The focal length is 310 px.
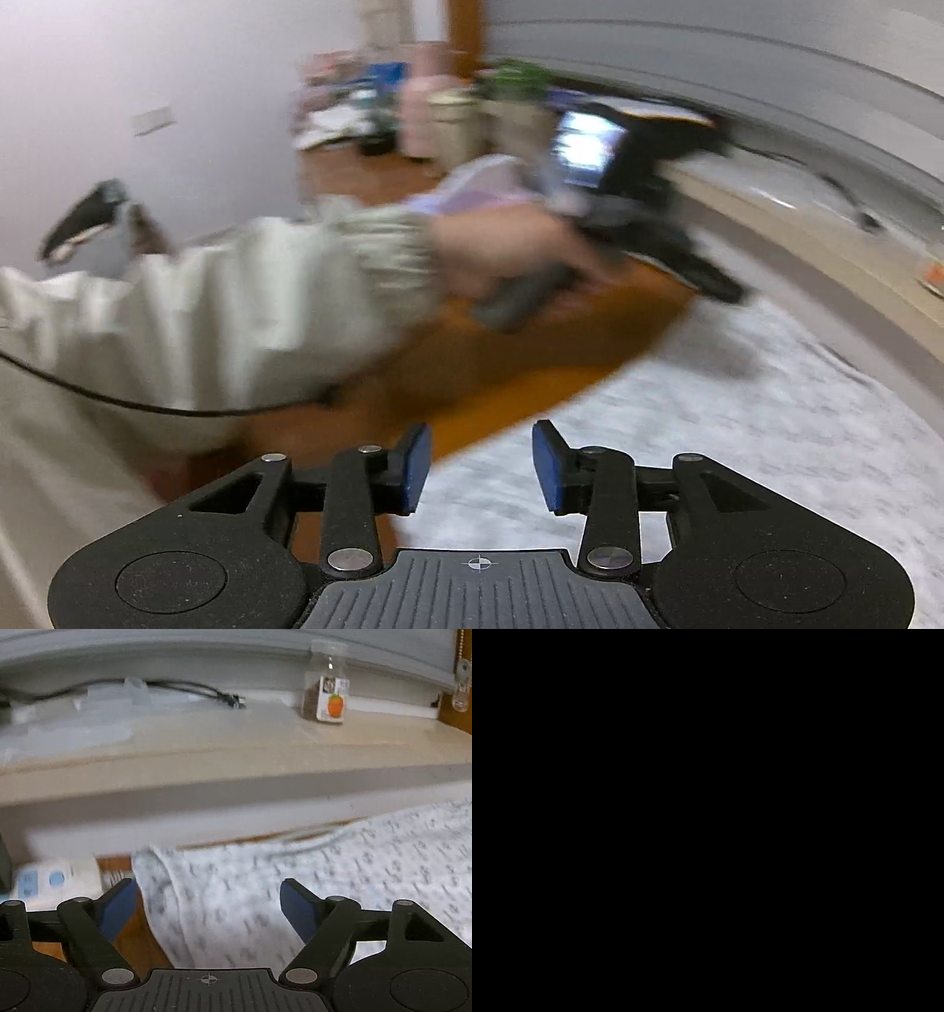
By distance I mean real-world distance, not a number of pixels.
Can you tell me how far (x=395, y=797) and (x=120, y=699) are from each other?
344 millimetres

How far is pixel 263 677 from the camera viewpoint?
321 mm

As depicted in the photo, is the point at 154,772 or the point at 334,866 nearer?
the point at 154,772

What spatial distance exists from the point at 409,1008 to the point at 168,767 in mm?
194

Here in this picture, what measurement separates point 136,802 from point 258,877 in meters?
0.120

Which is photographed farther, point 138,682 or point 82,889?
point 138,682

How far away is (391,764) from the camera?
0.925ft

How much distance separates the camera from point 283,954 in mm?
192

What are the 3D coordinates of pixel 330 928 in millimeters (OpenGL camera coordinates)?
(26, -30, -81)

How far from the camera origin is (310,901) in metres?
0.108

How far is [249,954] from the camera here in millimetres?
191

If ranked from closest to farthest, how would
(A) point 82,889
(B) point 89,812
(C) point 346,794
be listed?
1. (A) point 82,889
2. (B) point 89,812
3. (C) point 346,794

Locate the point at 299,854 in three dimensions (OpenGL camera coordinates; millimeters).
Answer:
(55, -30, -272)

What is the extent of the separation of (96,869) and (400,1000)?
0.213 meters

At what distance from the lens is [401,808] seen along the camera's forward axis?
38.7 cm

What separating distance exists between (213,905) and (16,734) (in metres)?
0.193

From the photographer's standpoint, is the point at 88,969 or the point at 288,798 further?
the point at 288,798

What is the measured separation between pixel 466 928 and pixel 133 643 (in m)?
0.387

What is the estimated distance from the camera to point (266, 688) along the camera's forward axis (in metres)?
0.330

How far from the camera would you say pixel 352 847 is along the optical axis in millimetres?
281

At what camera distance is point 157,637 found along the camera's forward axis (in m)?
0.243

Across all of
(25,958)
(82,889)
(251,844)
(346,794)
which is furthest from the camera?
(346,794)

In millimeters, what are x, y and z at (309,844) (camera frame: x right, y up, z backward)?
(67, -22, -278)
